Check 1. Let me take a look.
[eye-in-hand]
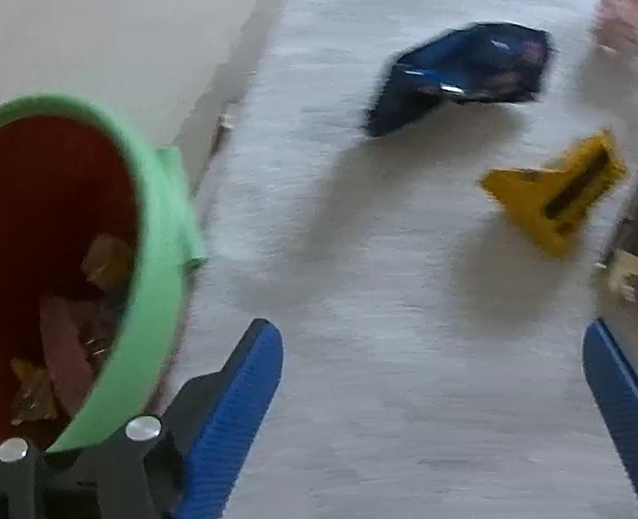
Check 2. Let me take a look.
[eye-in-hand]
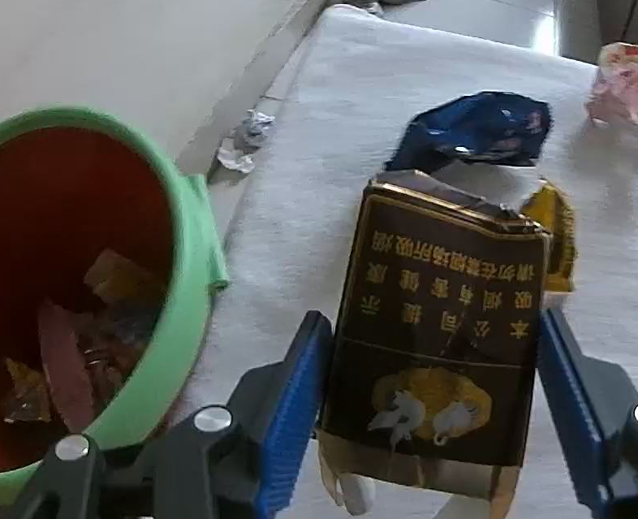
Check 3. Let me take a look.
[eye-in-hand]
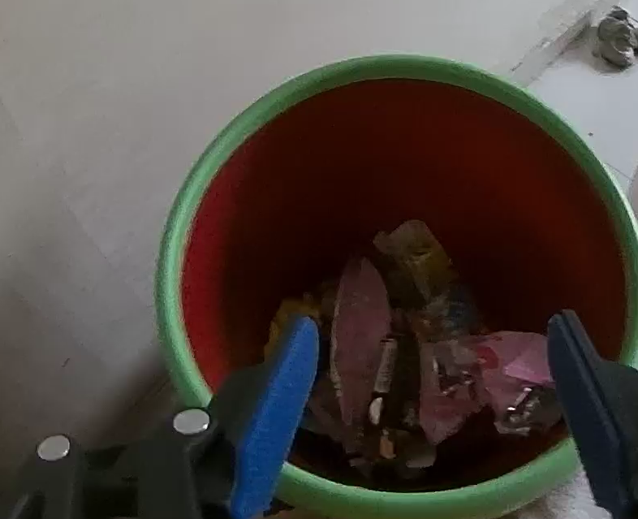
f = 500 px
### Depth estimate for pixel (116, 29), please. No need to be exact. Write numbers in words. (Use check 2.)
fifty-three centimetres

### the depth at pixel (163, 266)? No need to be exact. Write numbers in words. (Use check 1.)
twenty-two centimetres

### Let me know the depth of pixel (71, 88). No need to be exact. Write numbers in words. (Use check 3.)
twenty-six centimetres

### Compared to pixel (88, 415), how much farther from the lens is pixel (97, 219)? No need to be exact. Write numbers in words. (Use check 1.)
eighteen centimetres

